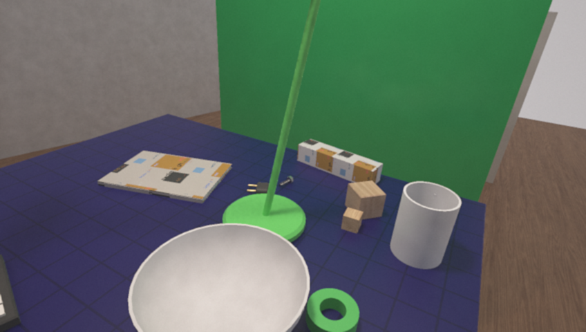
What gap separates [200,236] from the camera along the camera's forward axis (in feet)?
1.447

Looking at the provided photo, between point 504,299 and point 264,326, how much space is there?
5.319 feet

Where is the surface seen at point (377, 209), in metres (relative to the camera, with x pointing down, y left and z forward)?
(0.076, -0.149, 0.587)

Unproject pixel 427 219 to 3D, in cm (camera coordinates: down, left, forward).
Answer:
(7.3, -18.2, 45.2)

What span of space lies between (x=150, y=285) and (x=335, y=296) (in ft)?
0.719

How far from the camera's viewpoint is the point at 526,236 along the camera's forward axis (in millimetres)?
2008

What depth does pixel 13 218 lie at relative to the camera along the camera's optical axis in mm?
537

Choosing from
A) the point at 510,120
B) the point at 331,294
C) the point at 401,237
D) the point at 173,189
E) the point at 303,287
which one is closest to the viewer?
the point at 303,287

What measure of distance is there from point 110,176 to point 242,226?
0.361 m

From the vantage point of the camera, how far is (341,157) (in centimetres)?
71.4

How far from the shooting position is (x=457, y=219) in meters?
0.605

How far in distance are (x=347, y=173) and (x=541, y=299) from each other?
1500 mm

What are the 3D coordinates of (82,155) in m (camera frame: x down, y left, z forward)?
(-0.022, 0.469, 0.743)

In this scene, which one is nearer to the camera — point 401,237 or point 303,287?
point 303,287

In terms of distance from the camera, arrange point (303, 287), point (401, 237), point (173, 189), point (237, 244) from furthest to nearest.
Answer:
1. point (173, 189)
2. point (401, 237)
3. point (237, 244)
4. point (303, 287)

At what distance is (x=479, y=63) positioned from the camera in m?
0.790

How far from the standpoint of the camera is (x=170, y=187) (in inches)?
24.76

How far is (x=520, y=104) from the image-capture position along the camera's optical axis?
2291mm

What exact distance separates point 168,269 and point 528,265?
6.594 feet

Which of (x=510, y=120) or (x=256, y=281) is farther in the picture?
(x=510, y=120)

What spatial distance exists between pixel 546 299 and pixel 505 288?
0.174 m

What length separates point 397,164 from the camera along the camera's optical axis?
3.240ft

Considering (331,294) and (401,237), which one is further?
(401,237)
